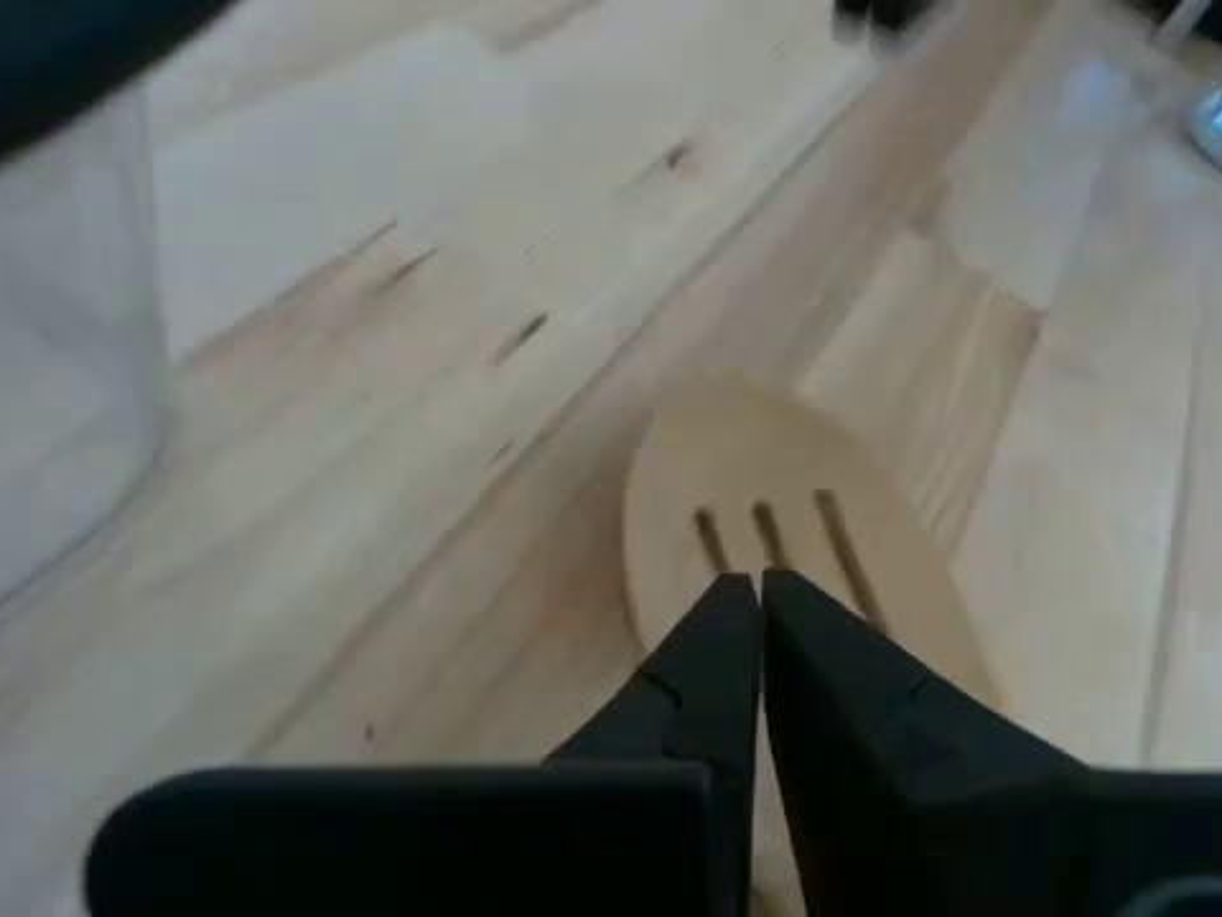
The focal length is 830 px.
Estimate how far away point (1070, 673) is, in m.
0.154
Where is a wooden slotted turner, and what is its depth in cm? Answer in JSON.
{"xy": [759, 492], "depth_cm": 14.9}
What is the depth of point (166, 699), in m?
0.108
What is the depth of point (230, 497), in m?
0.126
